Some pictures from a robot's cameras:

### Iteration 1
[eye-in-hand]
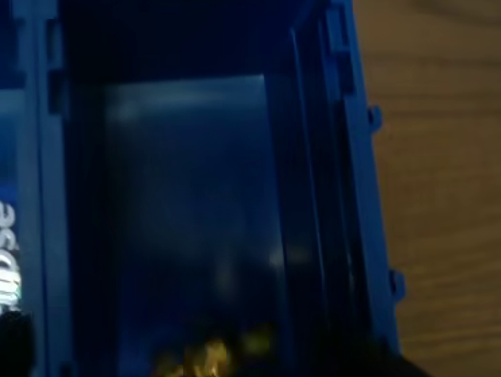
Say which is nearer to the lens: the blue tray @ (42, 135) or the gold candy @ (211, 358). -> The blue tray

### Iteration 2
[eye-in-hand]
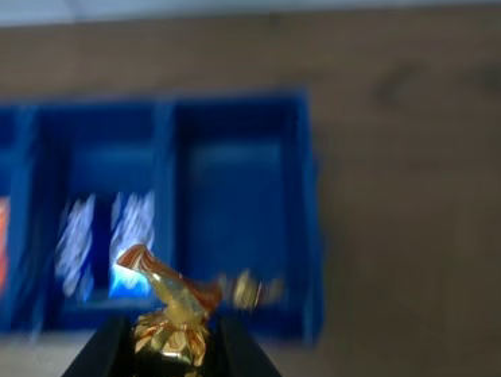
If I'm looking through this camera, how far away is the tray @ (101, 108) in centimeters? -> 29.8 centimetres
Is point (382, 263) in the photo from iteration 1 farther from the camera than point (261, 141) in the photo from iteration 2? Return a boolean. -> False
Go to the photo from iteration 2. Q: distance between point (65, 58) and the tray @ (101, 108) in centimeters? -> 13.4 centimetres
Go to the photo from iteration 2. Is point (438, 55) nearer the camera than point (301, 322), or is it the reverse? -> Point (301, 322)
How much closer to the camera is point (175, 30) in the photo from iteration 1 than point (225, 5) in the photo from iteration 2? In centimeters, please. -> 21.8 centimetres
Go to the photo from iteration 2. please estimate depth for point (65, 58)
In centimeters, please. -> 39.2 centimetres
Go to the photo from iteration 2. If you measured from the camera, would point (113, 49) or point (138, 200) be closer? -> Point (138, 200)
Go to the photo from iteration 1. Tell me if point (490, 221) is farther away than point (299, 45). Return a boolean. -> True
